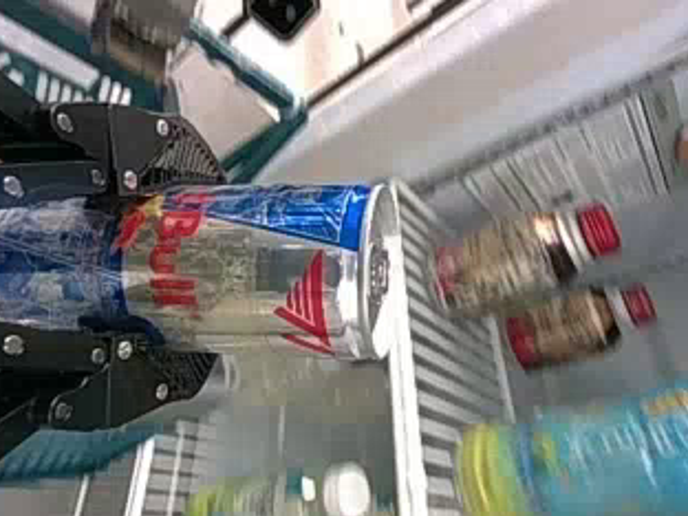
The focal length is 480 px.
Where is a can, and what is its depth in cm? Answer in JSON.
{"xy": [241, 270], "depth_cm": 13.3}
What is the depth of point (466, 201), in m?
0.41
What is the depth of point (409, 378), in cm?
29.2
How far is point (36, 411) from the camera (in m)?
0.11
